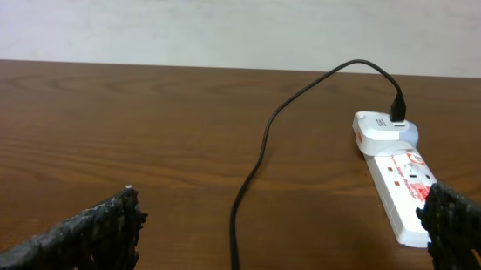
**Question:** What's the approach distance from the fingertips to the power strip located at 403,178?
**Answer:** ~175 mm

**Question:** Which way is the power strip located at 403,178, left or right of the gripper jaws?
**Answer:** right

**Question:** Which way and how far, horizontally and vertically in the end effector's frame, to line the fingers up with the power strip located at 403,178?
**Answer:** 136 mm to the right, 119 mm down

